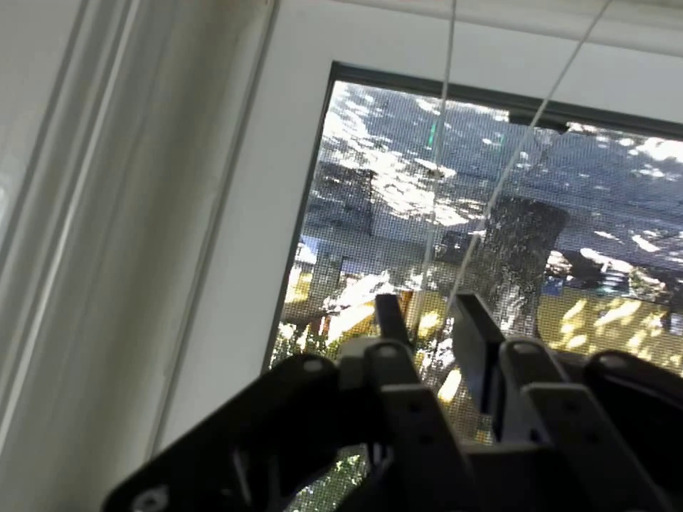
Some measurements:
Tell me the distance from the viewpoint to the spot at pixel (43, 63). roughly 0.193 metres
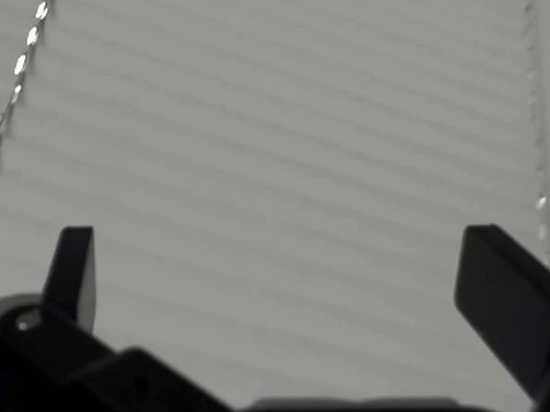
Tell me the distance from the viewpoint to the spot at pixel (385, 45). roughly 0.452 metres
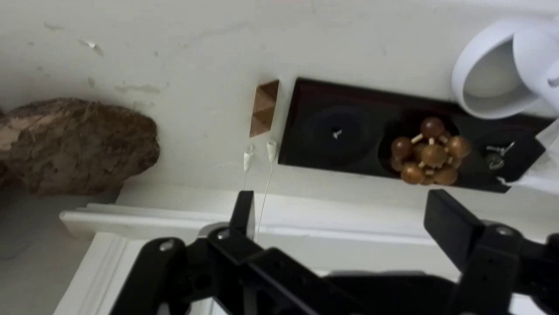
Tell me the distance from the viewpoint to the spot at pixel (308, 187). roughly 0.447 metres
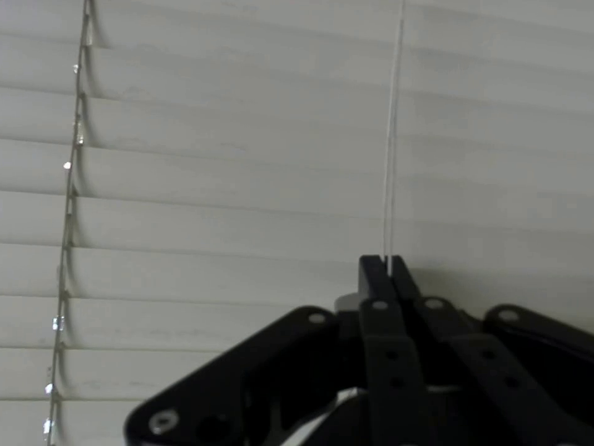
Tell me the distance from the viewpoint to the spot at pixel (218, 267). roughly 0.182 metres
